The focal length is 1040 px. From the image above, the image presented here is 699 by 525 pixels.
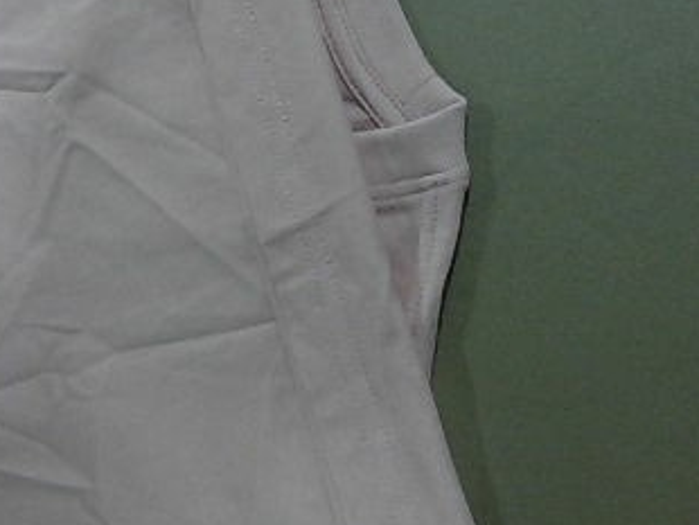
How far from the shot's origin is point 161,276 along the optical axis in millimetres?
325

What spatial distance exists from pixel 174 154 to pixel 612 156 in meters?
0.133

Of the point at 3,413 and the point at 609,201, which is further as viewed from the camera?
the point at 3,413

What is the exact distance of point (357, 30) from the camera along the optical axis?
1.010ft

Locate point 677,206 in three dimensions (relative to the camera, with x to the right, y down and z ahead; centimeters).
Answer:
(9.1, -1.6, 28.6)

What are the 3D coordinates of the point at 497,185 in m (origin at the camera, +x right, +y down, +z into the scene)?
(0.043, -0.022, 0.299)

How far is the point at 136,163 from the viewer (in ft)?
1.075

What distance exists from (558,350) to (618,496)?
4.2cm

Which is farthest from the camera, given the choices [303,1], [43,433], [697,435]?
[43,433]

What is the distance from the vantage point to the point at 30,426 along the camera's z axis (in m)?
0.335

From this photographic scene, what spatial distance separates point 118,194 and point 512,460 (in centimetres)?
14.4

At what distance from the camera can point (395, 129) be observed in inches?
11.97

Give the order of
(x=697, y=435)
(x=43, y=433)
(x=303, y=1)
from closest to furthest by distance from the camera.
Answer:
(x=697, y=435) < (x=303, y=1) < (x=43, y=433)

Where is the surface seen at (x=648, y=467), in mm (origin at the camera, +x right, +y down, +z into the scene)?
(81, 55, 288)

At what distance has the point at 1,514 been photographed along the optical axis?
13.26 inches

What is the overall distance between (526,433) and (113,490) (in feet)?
0.416

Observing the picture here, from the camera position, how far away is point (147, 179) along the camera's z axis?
0.327 metres

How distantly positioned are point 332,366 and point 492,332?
4.8 cm

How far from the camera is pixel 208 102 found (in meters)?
0.321

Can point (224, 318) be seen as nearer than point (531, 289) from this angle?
No

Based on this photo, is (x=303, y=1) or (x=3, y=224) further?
(x=3, y=224)

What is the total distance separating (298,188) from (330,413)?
6.7 centimetres

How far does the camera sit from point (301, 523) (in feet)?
1.026
